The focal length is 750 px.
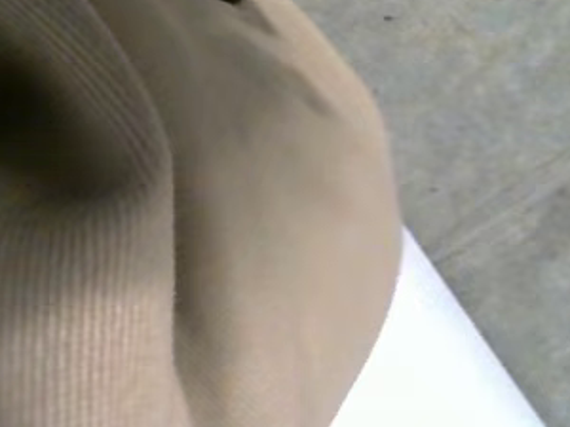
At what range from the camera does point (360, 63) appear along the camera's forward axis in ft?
2.381

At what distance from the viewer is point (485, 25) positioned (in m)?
0.682

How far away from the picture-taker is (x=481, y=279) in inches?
25.68

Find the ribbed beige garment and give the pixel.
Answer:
[40,268]

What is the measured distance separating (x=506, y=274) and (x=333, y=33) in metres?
0.277

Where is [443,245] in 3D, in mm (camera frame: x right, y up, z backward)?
(132, -26, -669)

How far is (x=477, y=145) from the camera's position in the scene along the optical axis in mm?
670

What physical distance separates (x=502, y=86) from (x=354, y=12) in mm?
162

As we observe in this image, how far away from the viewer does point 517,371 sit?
0.630 meters

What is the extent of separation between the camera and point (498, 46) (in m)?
0.674

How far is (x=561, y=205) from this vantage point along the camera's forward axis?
0.635 m

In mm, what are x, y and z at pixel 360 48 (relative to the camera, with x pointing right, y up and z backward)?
(71, 159, -729)

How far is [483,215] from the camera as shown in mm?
659
